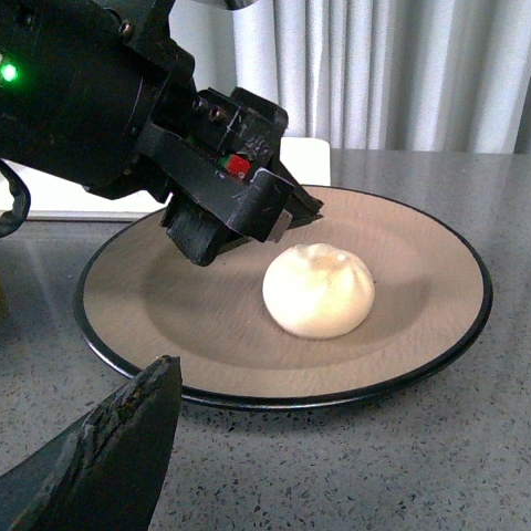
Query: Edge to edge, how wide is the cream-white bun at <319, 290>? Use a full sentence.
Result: The true width of the cream-white bun at <319, 290> is 5.8 centimeters.
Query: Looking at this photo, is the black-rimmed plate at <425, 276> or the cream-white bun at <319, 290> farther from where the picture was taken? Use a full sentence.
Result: Between the black-rimmed plate at <425, 276> and the cream-white bun at <319, 290>, the object deeper in the scene is the black-rimmed plate.
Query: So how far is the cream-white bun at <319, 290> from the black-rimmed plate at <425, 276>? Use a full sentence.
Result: The direct distance between the cream-white bun at <319, 290> and the black-rimmed plate at <425, 276> works out to 8.2 centimeters.
